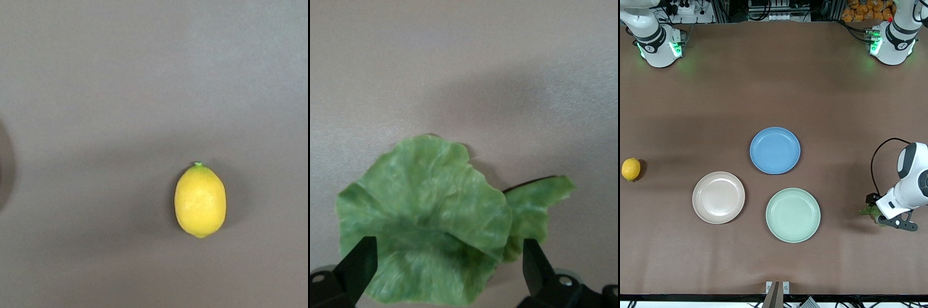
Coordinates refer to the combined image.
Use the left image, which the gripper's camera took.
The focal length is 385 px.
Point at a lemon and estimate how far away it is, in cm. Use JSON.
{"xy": [200, 201], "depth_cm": 43.9}
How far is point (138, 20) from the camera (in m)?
0.448
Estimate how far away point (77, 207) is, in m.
0.517
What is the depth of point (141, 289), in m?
0.541
